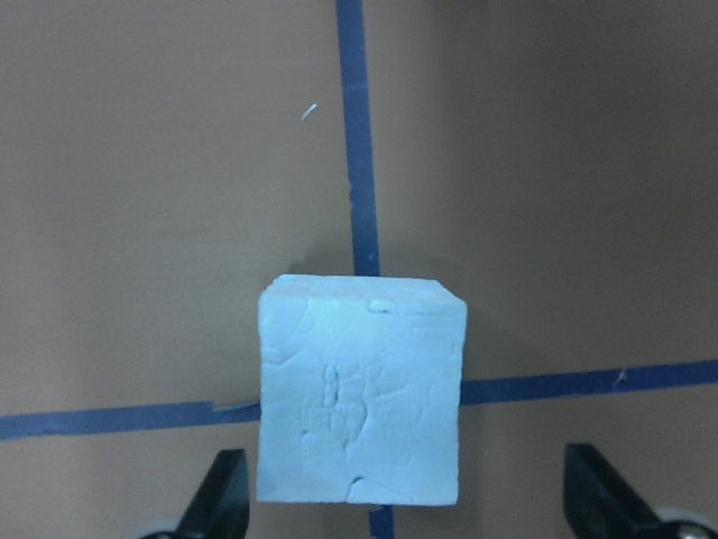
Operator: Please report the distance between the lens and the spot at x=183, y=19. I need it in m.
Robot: roughly 0.193 meters
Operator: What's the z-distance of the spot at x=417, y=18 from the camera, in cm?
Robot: roughly 19.6 centimeters
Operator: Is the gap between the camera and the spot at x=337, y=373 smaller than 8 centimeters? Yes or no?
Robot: no
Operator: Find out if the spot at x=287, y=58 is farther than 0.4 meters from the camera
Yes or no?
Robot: no
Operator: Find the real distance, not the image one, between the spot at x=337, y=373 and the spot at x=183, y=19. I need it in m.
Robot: roughly 0.143 meters
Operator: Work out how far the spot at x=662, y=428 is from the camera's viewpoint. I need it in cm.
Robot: roughly 21.6 centimeters
